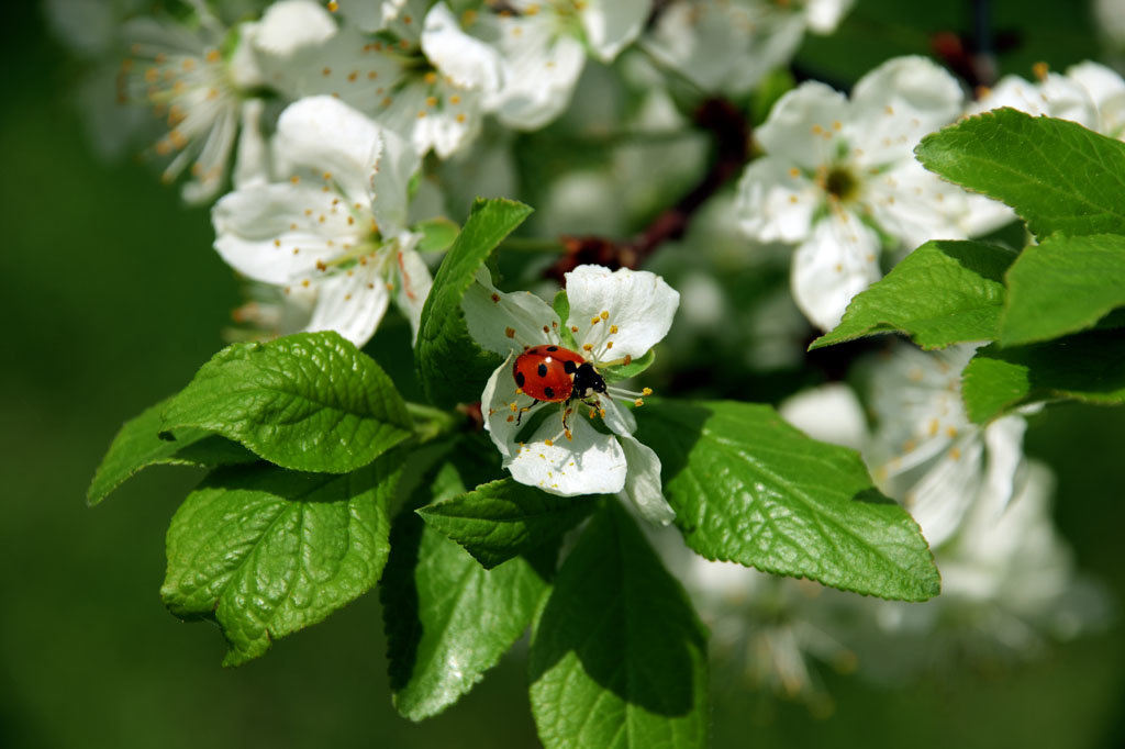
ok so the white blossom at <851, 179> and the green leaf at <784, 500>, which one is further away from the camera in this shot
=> white blossom
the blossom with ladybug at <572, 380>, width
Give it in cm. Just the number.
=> 1.7
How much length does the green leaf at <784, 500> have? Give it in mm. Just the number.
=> 28
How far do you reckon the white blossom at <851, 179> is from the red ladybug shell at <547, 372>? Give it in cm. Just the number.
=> 4.9
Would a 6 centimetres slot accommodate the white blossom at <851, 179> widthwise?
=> Yes.
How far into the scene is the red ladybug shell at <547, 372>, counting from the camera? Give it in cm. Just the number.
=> 11.8
